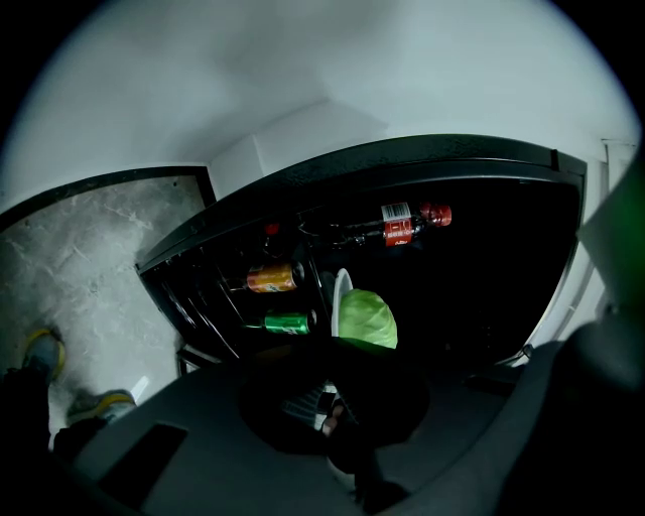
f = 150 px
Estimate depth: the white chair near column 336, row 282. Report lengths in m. not in view
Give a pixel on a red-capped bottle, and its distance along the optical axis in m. column 403, row 225, 0.140 m
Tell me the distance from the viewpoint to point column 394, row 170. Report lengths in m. 0.084 m
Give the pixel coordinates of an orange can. column 275, row 278
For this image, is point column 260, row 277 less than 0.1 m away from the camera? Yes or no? no
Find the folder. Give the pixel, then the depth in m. not in view
